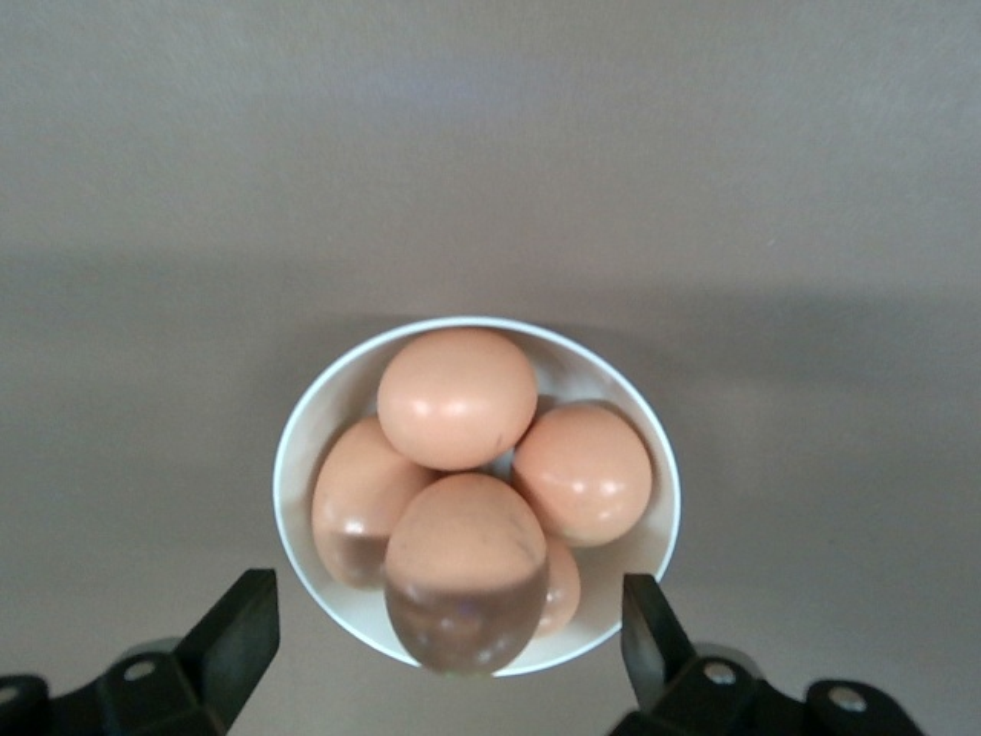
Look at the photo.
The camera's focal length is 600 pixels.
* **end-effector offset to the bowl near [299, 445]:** left 4.7 cm, up 3.6 cm and forward 1.7 cm
